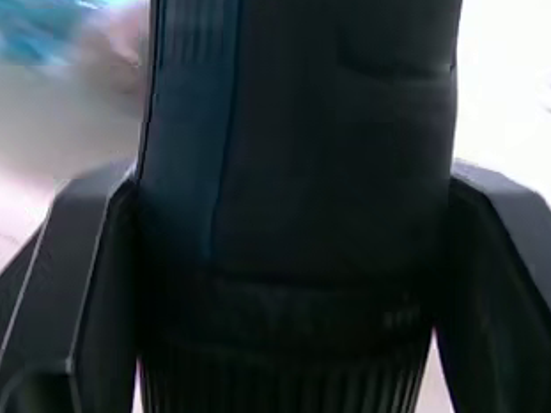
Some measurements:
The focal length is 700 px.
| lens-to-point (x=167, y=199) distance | 77 millimetres |
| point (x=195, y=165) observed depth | 75 millimetres |
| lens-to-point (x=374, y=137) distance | 72 millimetres |
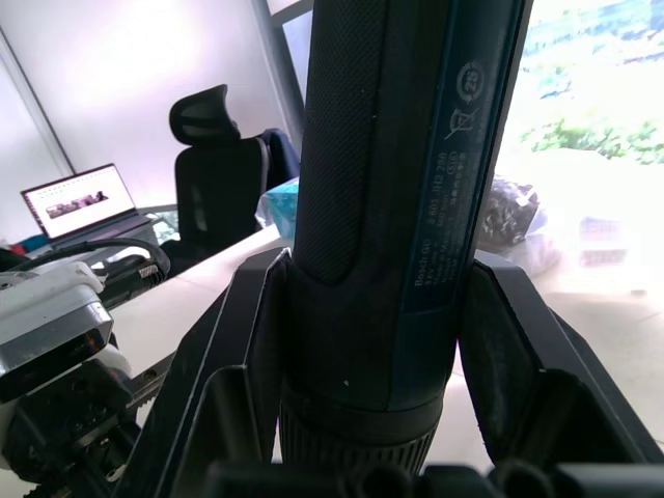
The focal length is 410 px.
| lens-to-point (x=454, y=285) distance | 73 millimetres |
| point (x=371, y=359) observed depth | 75 millimetres |
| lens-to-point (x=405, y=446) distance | 84 millimetres |
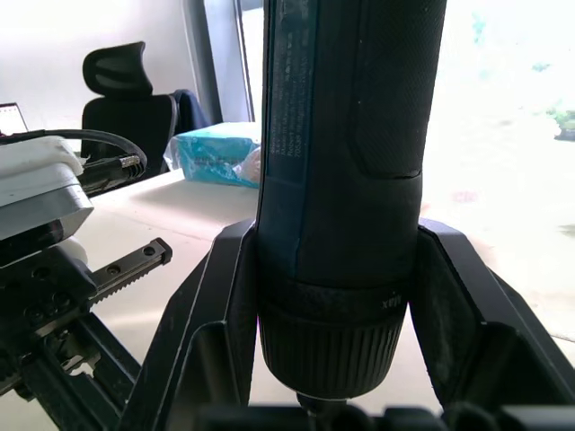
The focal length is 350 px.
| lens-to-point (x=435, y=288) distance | 71 millimetres |
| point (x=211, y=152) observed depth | 661 millimetres |
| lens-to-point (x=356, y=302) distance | 75 millimetres |
